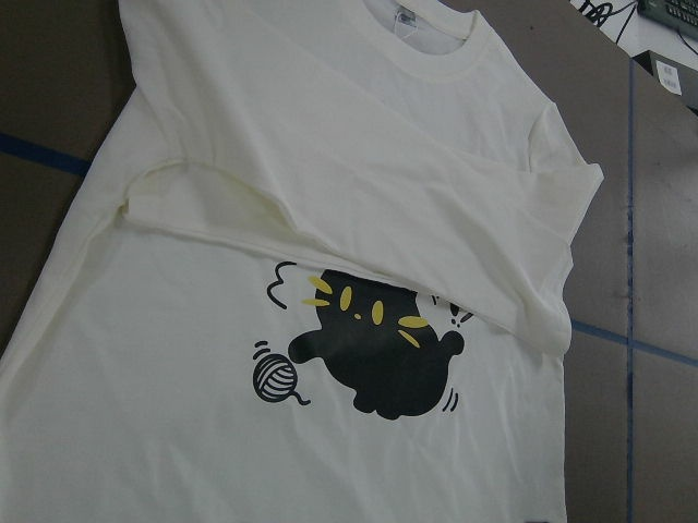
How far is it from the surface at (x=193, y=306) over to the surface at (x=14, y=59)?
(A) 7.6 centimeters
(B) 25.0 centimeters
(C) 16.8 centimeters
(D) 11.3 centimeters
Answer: C
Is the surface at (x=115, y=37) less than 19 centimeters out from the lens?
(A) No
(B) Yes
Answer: A
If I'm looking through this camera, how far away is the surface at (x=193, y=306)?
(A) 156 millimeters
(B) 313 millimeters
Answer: B
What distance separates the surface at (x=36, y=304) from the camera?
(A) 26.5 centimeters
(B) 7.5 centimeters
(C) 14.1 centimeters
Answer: A
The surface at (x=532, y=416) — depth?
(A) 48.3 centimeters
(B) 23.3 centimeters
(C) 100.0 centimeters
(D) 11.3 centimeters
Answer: A
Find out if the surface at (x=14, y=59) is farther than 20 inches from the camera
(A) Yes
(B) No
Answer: B
